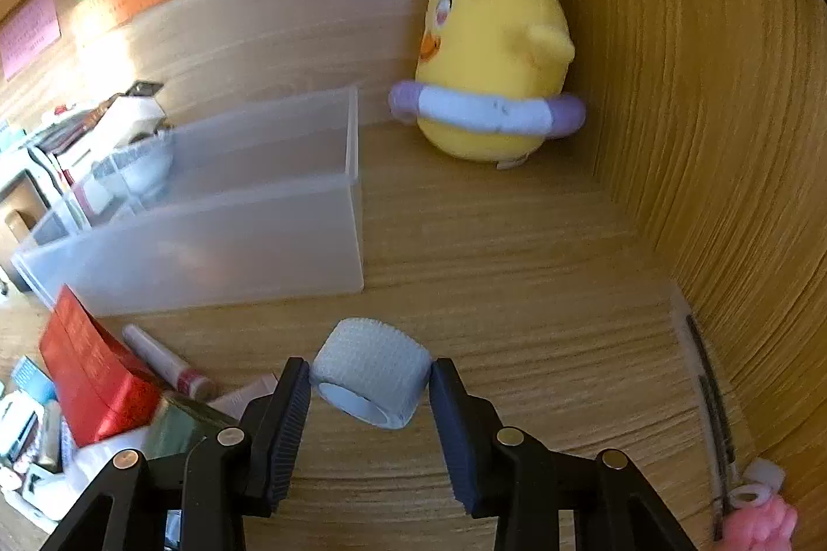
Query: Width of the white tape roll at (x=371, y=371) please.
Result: 3.6cm
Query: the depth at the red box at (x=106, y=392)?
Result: 12.9cm
